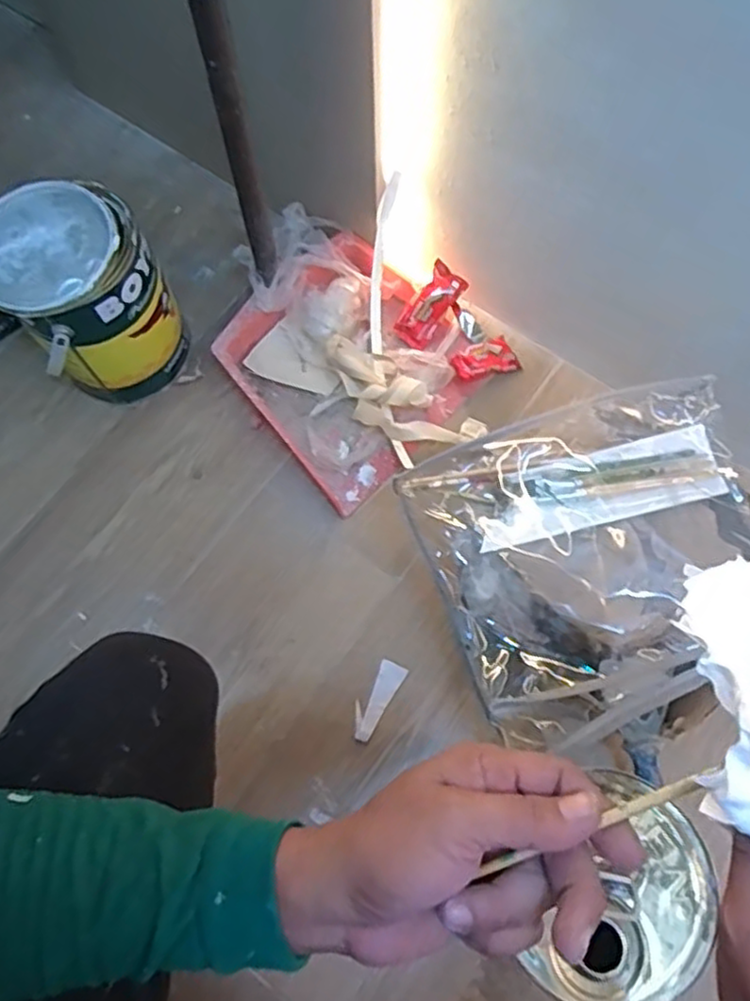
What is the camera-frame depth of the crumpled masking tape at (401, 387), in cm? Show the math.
Opposite edges: (327, 340), (469, 441)
True span across the line of sight ≈ 21.3 cm
Span in the image = √((469 − 327)² + (441 − 340)²) = 174 px
Focal length ≈ 680 px
Depth = focal length × true span / span in the image = 680 × 21.3 / 174 = 83.2 cm
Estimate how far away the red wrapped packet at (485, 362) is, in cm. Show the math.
Opposite edges: (451, 367), (514, 353)
True span across the line of sight ≈ 8.1 cm
Span in the image = √((514 − 451)² + (367 − 353)²) = 65 px
Depth = focal length × true span / span in the image = 680 × 8.1 / 65 = 84.7 cm
